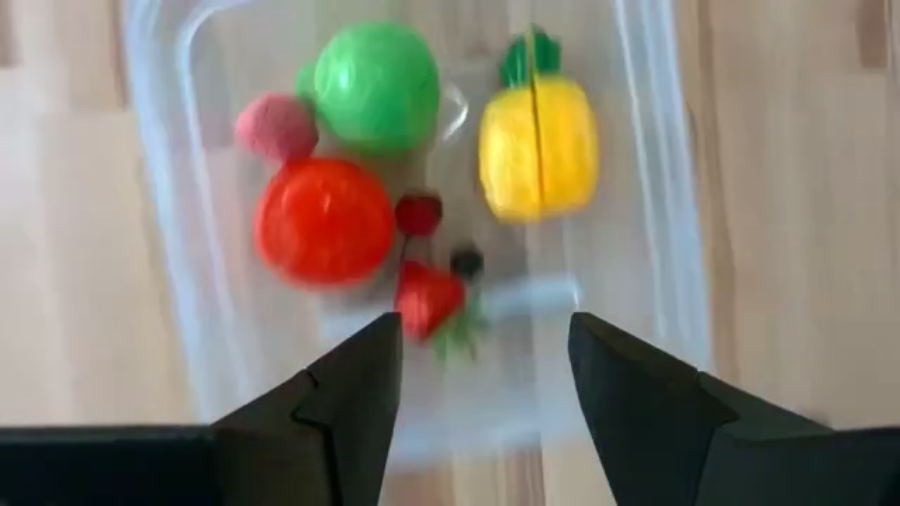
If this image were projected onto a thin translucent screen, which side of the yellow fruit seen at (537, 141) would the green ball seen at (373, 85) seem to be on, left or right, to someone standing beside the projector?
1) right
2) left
2
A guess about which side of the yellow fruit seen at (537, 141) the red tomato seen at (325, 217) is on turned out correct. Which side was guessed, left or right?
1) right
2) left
2
